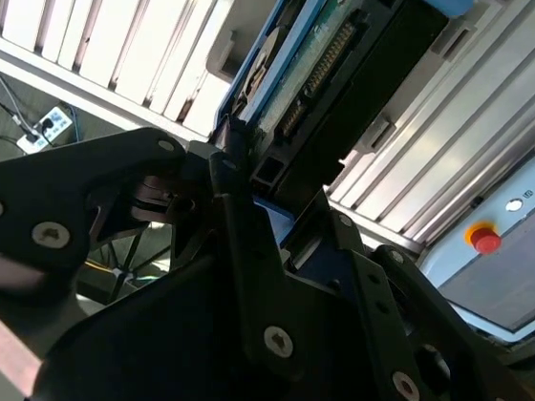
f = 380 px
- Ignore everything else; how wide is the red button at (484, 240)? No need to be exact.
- Around 0.03 meters
